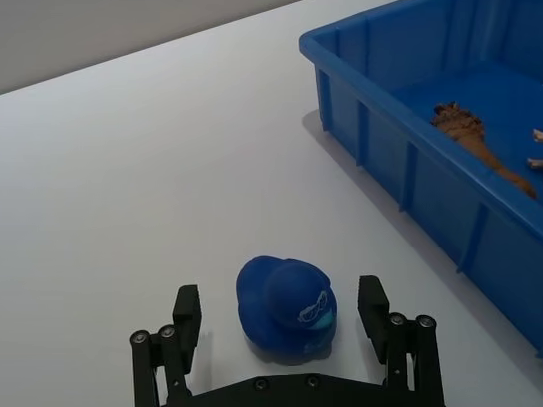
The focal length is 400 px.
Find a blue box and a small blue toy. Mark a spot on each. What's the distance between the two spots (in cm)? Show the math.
Blue box: at (486, 41), depth: about 31.0 cm
Small blue toy: at (286, 296), depth: about 16.8 cm
Gap in the image plane: about 22.8 cm
Depth gap = 31.0 - 16.8 = 14.2 cm
Total distance = sqrt(gap in the image plane^2 + depth gap^2) = sqrt(22.8^2 + 14.2^2) = 26.9 cm
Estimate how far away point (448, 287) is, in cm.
19.6
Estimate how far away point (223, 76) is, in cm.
37.0
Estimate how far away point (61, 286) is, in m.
0.22
